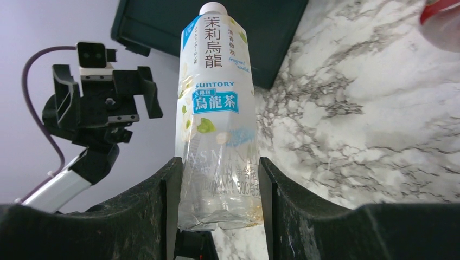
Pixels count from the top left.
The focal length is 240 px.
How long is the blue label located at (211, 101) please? approx. 3.0 centimeters
